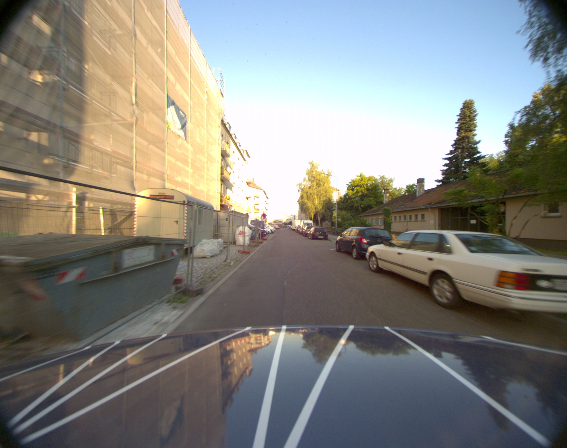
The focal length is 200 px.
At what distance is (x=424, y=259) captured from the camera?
4122 millimetres

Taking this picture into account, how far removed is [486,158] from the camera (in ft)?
123

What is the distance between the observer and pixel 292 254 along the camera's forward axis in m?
10.8

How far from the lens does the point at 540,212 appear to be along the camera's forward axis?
11.8m

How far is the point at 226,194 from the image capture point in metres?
30.6

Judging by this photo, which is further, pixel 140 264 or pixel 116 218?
pixel 116 218

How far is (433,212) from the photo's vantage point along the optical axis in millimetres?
19850

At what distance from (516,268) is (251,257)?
354 inches

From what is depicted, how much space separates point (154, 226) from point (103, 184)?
3.42 m

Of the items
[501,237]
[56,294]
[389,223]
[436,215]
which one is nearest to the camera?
[56,294]

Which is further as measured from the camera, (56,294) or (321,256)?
(321,256)

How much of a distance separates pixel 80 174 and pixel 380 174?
67.0 m

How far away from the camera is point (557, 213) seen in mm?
10908

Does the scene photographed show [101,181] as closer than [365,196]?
Yes

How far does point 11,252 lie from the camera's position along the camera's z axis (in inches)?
115

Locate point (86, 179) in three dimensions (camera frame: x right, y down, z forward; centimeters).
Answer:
(-843, -200, 849)

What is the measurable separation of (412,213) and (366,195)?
22697 millimetres

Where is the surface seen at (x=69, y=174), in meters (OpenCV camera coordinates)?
(-8.34, -2.00, 7.73)

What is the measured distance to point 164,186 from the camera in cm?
1421

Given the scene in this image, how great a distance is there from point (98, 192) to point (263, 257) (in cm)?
821

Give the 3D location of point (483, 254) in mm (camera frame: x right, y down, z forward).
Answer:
(3455, 494, 3468)

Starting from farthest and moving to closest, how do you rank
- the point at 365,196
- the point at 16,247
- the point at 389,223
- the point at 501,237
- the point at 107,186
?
the point at 365,196 → the point at 389,223 → the point at 501,237 → the point at 107,186 → the point at 16,247

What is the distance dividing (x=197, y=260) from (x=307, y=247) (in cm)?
754
